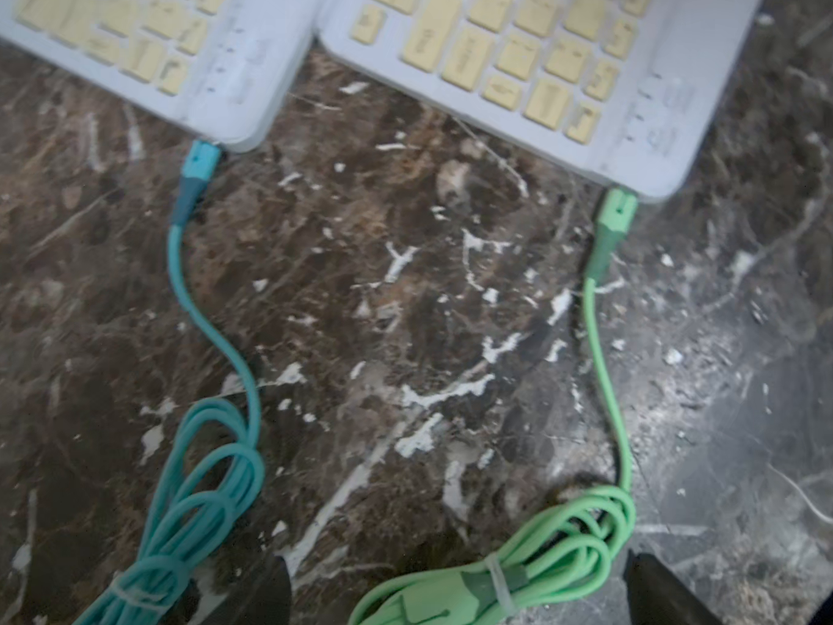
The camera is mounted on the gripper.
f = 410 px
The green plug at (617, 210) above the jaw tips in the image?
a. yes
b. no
a.
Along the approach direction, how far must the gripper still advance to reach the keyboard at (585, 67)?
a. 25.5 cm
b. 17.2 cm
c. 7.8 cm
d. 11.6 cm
d.
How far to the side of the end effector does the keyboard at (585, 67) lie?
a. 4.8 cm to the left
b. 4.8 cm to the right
b.
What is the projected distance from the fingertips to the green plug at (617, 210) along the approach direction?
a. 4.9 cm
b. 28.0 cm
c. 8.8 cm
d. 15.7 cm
c.
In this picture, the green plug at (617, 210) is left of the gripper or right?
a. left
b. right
b.
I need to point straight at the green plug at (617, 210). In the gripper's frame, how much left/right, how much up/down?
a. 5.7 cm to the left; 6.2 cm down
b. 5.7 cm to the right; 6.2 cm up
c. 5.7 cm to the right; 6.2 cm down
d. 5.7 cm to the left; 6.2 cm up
b.
